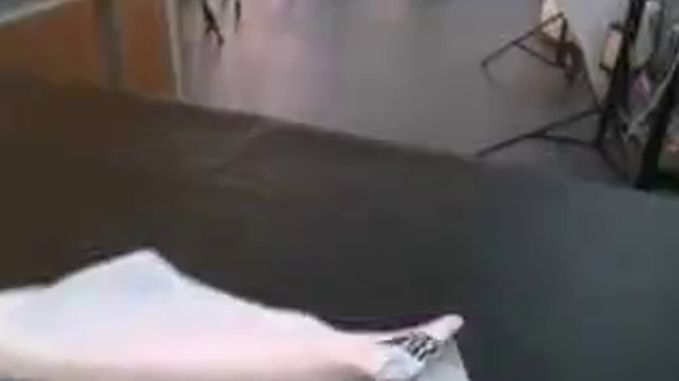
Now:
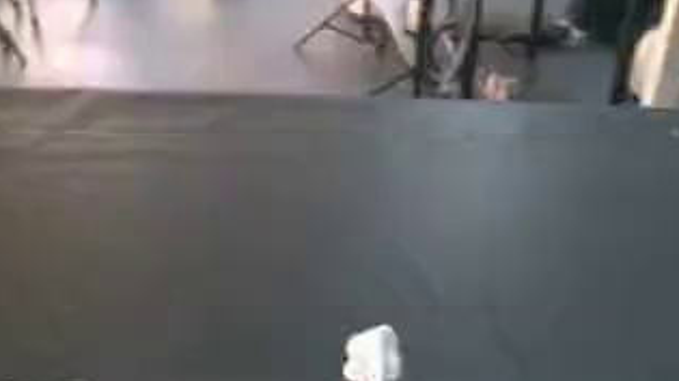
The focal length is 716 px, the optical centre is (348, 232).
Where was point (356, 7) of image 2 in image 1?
[552, 30]
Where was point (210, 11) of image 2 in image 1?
[403, 13]
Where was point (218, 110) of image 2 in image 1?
[389, 165]
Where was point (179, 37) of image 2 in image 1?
[370, 37]
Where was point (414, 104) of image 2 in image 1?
[599, 189]
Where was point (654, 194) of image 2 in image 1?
out of view
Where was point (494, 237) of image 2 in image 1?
out of view
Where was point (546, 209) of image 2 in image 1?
out of view
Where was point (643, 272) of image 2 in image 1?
out of view
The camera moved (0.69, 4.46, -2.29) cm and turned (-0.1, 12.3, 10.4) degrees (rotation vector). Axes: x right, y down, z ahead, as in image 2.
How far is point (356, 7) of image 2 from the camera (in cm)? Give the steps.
Same point in image 1: (552, 30)
Lens distortion: small
With the camera's turn undone = (552, 30) rotated by (0.1, -12.3, -10.4) degrees = (356, 16)
Parallax in y = 16 - 7 = 9 px, too small to triangulate
Estimated depth ≈ 353.6 cm
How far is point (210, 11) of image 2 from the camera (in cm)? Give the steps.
Same point in image 1: (403, 13)
Lens distortion: small
With the camera's turn undone = (403, 13) rotated by (0.1, -12.3, -10.4) degrees = (208, 17)
Parallax in y = 17 - 11 = 6 px, too small to triangulate
Estimated depth ≈ 402.7 cm
